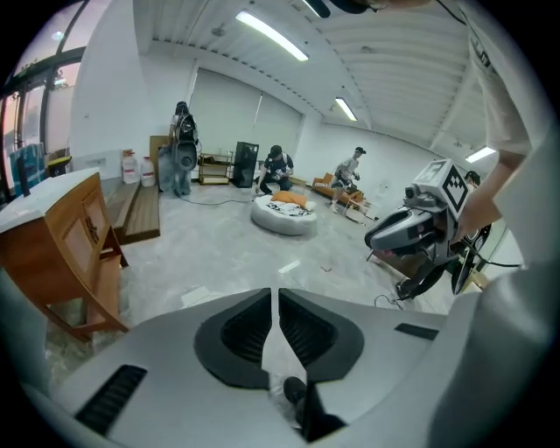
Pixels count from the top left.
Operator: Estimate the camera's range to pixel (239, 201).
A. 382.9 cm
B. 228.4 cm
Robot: B. 228.4 cm
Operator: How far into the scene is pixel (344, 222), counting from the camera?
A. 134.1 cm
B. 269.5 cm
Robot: B. 269.5 cm
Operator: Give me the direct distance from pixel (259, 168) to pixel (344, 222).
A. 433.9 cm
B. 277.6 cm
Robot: B. 277.6 cm
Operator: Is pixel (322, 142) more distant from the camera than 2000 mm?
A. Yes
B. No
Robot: A. Yes
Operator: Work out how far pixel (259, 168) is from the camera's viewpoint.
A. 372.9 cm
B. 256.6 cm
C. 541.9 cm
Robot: A. 372.9 cm
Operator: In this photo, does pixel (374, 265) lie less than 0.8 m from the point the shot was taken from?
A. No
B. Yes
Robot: A. No
